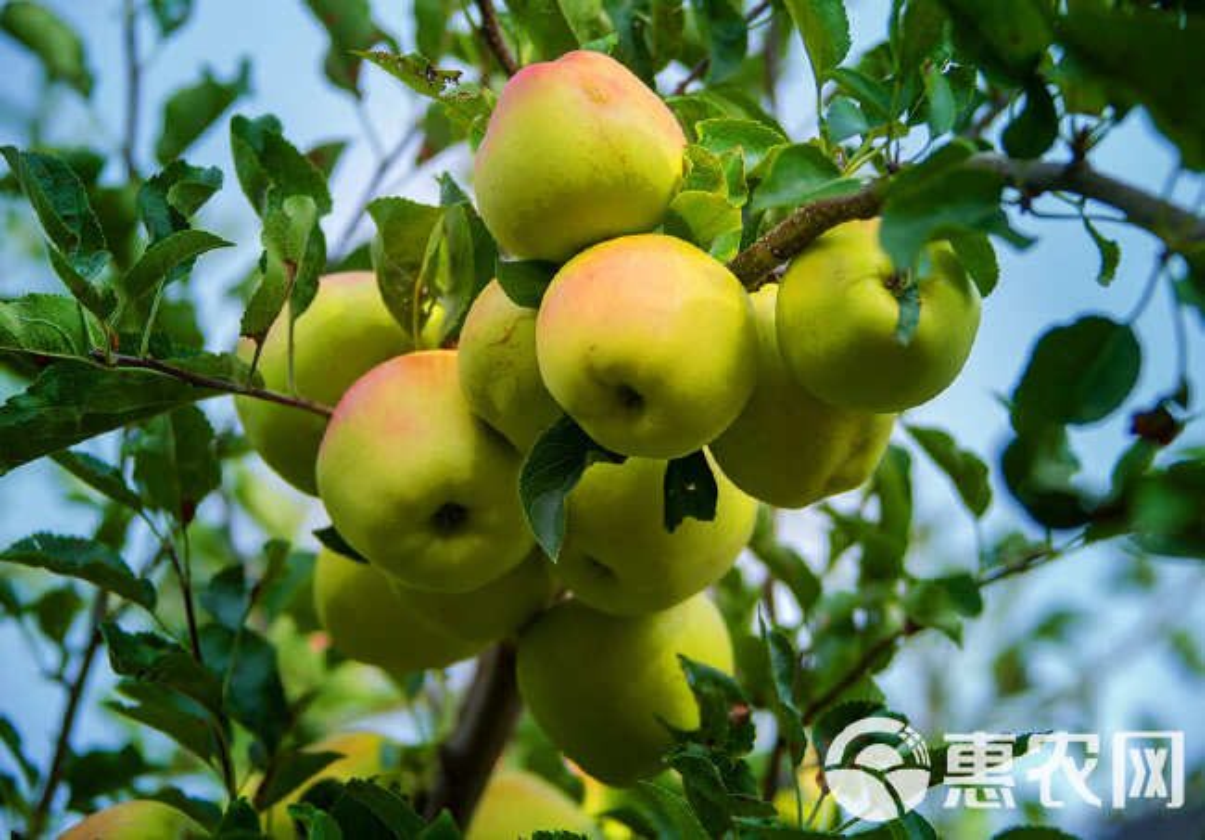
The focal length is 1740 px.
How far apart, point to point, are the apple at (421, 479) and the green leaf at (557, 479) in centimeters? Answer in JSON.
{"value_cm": 6.4}
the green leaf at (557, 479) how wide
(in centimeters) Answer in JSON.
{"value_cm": 3.8}
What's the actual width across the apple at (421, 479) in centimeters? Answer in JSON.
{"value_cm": 8.2}
